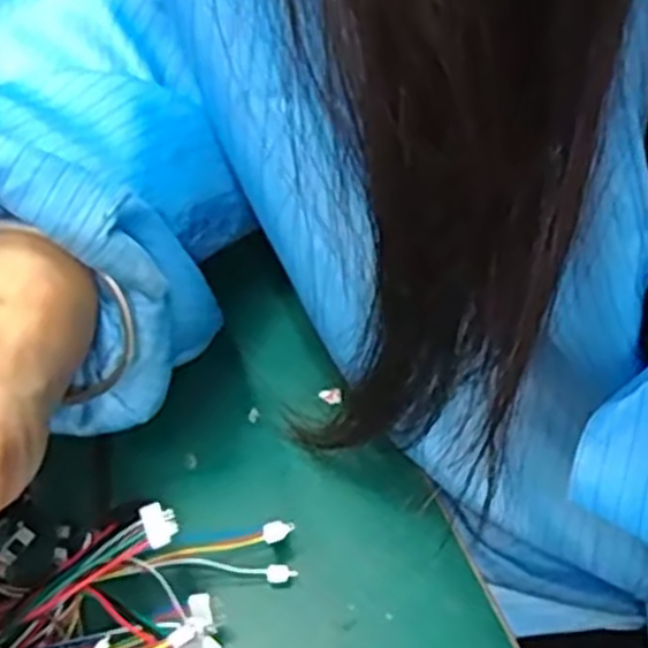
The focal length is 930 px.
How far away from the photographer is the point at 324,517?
0.297 meters

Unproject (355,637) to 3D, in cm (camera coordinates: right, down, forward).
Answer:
(0.9, 9.5, 27.1)

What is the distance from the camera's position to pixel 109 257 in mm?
256

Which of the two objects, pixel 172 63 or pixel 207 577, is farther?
pixel 172 63

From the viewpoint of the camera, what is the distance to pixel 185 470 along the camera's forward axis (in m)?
0.315

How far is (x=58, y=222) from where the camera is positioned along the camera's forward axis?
24.9 centimetres

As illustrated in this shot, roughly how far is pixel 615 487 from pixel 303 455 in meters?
0.132

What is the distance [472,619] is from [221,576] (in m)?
0.079

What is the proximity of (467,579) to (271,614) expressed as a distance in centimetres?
6.3

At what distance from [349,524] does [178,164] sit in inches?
5.08

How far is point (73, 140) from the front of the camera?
0.285 metres

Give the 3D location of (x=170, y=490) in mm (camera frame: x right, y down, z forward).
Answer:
(-52, 57, 308)

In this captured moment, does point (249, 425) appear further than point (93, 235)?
Yes

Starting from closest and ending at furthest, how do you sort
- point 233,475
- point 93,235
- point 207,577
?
point 93,235, point 207,577, point 233,475

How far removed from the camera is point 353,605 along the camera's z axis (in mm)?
277

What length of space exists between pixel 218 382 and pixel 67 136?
0.103 metres

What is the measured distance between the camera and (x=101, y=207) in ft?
0.834

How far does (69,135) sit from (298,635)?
0.539 ft

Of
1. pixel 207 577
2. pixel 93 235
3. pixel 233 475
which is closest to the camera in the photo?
pixel 93 235

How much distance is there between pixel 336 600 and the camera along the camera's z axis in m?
0.278

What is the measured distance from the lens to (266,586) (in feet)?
0.923

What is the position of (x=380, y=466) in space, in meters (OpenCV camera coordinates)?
(0.019, 0.049, 0.313)

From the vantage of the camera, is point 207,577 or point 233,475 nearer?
point 207,577
